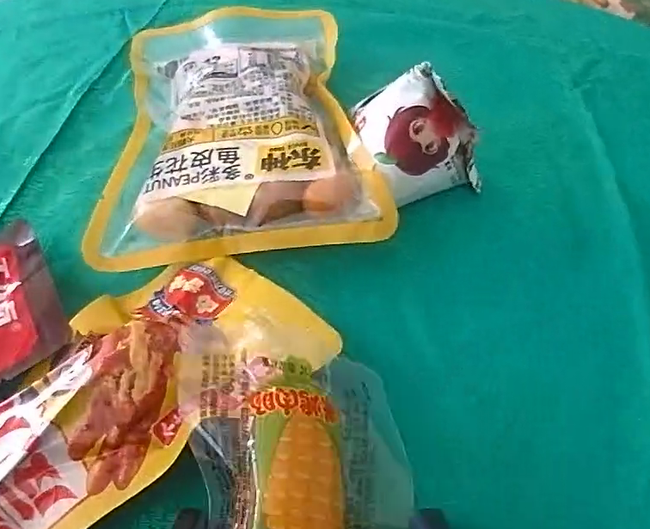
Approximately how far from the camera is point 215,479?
0.10 meters

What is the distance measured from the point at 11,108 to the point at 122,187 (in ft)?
0.42

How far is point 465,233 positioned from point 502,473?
0.08m

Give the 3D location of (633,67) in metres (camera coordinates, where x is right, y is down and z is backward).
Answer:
(0.182, -0.129, -0.267)

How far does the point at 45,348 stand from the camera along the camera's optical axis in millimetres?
120

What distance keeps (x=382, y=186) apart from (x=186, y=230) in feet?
0.19

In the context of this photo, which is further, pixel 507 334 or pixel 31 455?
pixel 507 334

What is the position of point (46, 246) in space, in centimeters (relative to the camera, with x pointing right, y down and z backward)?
(-9.5, -1.0, -16.6)

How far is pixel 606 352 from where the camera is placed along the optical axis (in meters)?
0.14

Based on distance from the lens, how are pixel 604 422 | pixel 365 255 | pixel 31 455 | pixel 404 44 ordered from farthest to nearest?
pixel 404 44, pixel 365 255, pixel 604 422, pixel 31 455

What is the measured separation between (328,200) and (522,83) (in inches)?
5.58

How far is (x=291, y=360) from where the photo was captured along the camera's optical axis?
121 mm

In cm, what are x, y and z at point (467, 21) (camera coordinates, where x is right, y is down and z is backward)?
(8.1, -14.4, -27.7)

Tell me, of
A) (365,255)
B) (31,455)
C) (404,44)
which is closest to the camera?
(31,455)

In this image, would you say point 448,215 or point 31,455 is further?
point 448,215

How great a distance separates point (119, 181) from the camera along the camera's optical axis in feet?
0.52

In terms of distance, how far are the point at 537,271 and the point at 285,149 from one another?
3.44 inches

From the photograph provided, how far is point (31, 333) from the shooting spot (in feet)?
0.41

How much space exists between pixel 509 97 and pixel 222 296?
16.5 cm

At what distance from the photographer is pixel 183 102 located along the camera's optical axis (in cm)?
17.7

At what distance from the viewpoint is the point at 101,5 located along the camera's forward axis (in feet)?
0.98

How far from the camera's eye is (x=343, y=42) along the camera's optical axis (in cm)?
24.9
